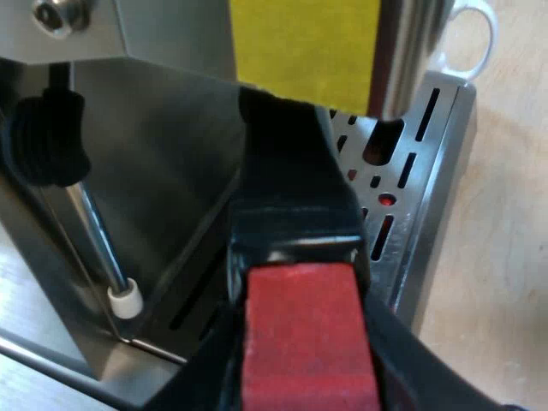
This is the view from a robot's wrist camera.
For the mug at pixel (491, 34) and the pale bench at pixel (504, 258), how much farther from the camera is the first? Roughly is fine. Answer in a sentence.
The offset in depth of the mug at pixel (491, 34) relative to the pale bench at pixel (504, 258) is 3 inches.

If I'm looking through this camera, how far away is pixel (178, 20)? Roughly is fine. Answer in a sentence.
Looking through the camera, pixel (178, 20) is about 4 inches away.

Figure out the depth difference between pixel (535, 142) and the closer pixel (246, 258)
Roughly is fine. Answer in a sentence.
The offset in depth of pixel (535, 142) relative to pixel (246, 258) is 14 inches.

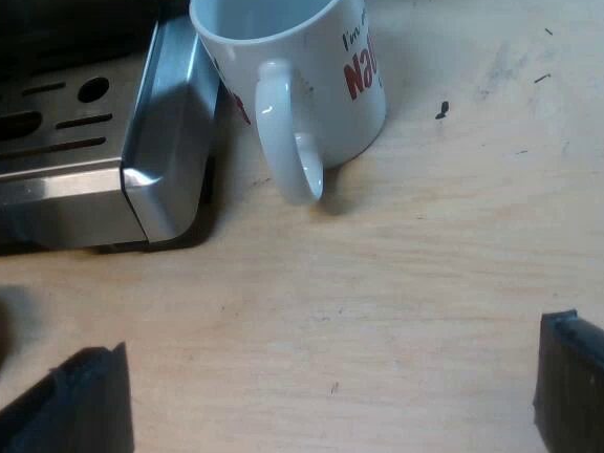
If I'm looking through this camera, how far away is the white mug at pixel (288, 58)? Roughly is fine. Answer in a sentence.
Looking through the camera, the white mug at pixel (288, 58) is about 11 inches away.

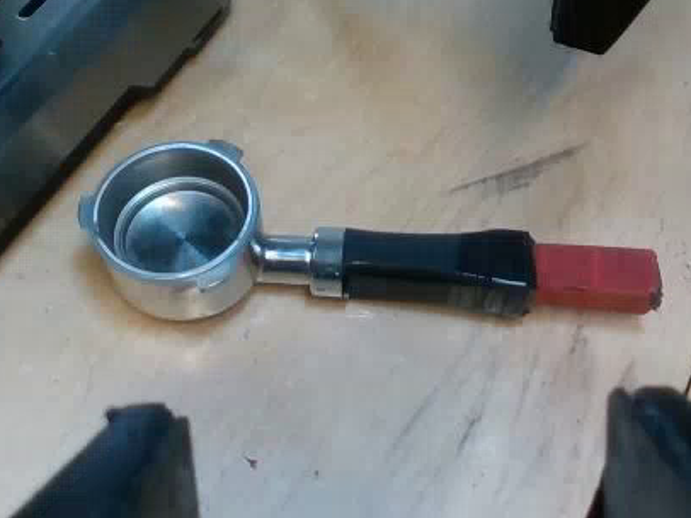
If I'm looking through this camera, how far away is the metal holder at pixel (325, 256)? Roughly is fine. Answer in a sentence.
Looking through the camera, the metal holder at pixel (325, 256) is about 15 inches away.

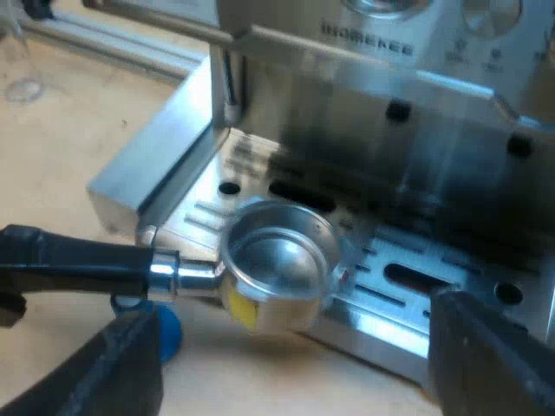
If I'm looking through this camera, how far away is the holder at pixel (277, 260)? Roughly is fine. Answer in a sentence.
Looking through the camera, the holder at pixel (277, 260) is about 10 inches away.

